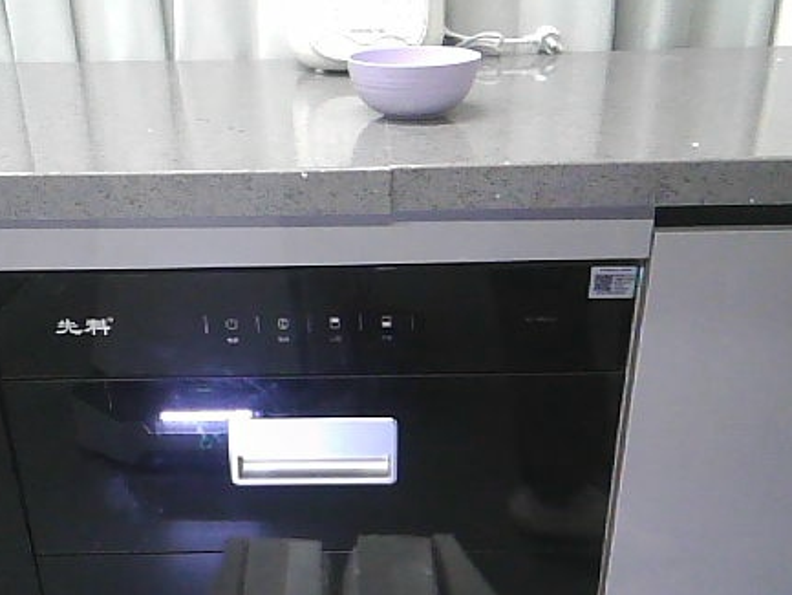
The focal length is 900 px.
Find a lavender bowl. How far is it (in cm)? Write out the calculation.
Position in the image: (405, 81)
Edge pixels: (353, 82), (472, 82)
Size in the image = 472 - 353 = 119 px
Actual size ≈ 11.6 cm
Distance = focal length · actual size / size in the image = 900 · 11.6 / 119 = 87.7 cm
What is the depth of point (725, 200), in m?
0.766
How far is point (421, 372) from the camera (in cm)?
84.9
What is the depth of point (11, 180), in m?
0.758
